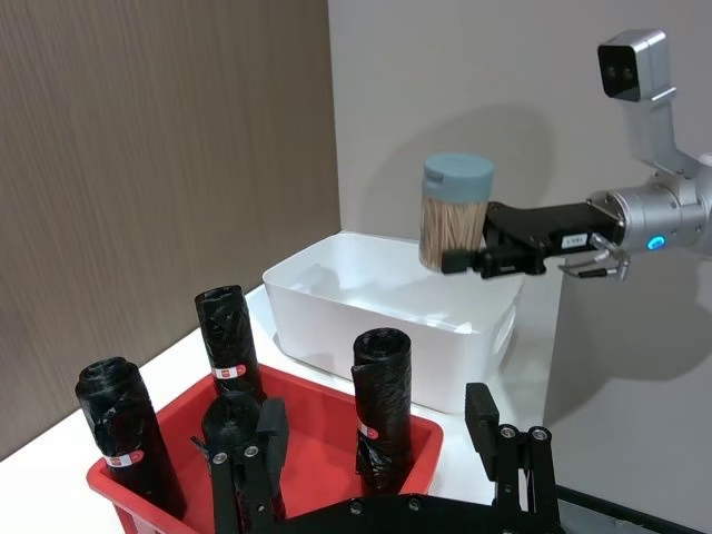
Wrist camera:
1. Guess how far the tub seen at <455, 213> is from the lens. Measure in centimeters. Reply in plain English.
The camera is separated from the tub seen at <455, 213> by 31.3 cm.
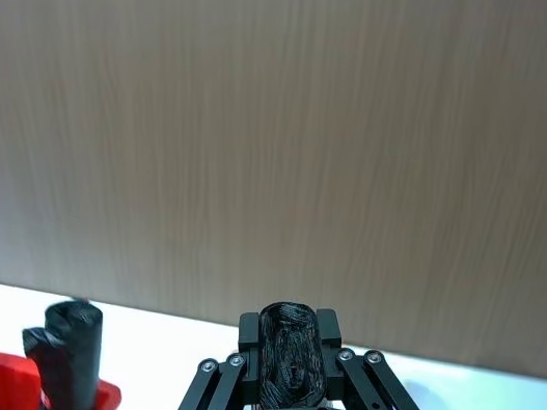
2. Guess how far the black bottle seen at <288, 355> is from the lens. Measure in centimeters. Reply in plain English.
The camera is separated from the black bottle seen at <288, 355> by 14.0 cm.
